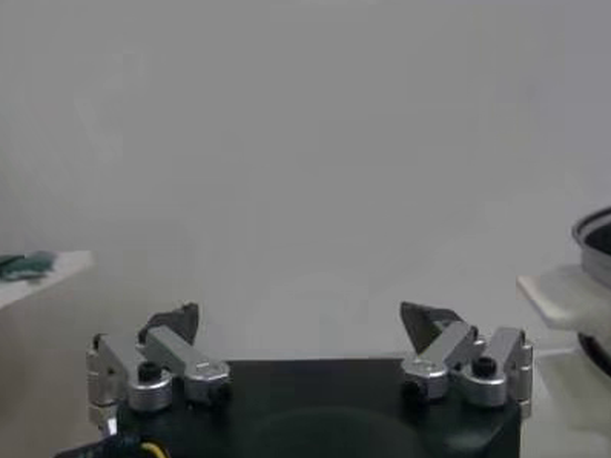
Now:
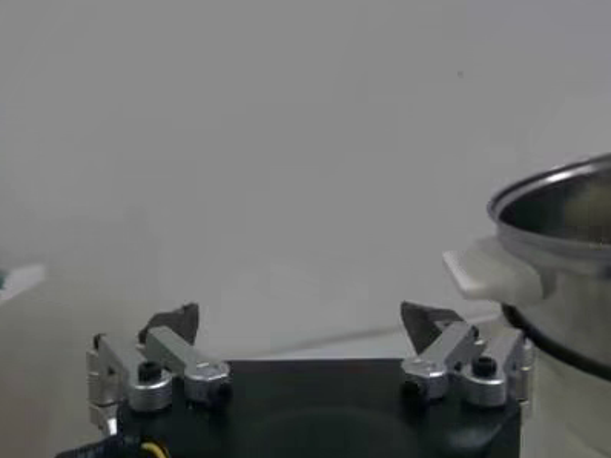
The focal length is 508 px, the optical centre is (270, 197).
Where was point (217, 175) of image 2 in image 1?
[271, 177]
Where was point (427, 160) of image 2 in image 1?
[492, 178]
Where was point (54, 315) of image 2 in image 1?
[96, 303]
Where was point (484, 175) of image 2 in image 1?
[553, 199]
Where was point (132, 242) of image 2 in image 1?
[180, 236]
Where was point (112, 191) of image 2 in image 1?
[164, 184]
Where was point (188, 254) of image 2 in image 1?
[234, 254]
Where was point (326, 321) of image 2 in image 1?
[370, 337]
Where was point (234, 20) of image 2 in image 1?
[302, 20]
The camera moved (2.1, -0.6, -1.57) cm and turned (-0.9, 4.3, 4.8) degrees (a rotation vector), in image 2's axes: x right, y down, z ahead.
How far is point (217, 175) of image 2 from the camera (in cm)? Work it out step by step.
Same point in image 1: (271, 177)
Lens distortion: small
Corrected for the turn = (271, 177) rotated by (0.9, -4.3, -4.8) degrees = (231, 171)
Parallax in x = 231 - 217 = 14 px
Pixels from centre = 231 - 270 = -39 px
Depth = (focal length × move right - pixels from centre × move ahead) / parallax = (508 × 2.1 - (-39) × (-1.57)) / 14 = (1066.8 - 61.23) / 14 = 1005.57 / 14 = 71.8 cm
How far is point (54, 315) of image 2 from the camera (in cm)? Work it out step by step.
Same point in image 1: (96, 303)
Lens distortion: small
Corrected for the turn = (96, 303) rotated by (0.9, -4.3, -4.8) degrees = (62, 314)
Parallax in x = 62 - 54 = 8 px, too small to triangulate
Depth ≈ 77.1 cm
